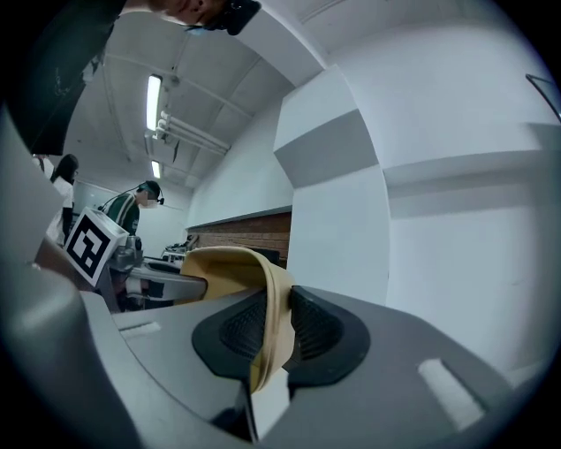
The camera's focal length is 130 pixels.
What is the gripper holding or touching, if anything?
It seems to be holding a curved, yellowish-tan object between its black ribbed fingers.

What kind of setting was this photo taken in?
An indoor room with white walls

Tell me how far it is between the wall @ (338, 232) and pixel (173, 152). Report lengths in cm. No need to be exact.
about 408 centimeters

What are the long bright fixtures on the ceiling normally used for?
Lighting the room

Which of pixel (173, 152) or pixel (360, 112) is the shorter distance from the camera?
pixel (360, 112)

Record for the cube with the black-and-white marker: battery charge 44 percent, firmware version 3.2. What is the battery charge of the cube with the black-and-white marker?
Its battery charge is 44 percent.

